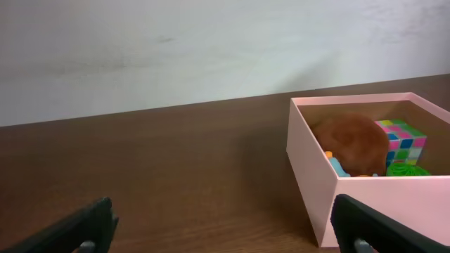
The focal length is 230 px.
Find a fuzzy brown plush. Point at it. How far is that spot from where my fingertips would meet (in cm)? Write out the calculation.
Where the fingertips would meet: at (223, 207), depth ≈ 9.5 cm
Fuzzy brown plush: at (349, 134), depth ≈ 32.5 cm
Forward = object depth − fingertip depth = 32.5 − 9.5 = 23.0 cm
Right of the fingertips ≈ 17.7 cm
Down from the fingertips ≈ -2.3 cm
Total distance = √(forward² + right² + down²) = √(23.0² + 17.7² + (-2.3)²) = 29.1 cm
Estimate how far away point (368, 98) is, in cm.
35.7
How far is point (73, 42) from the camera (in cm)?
51.8
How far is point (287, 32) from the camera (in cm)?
57.8
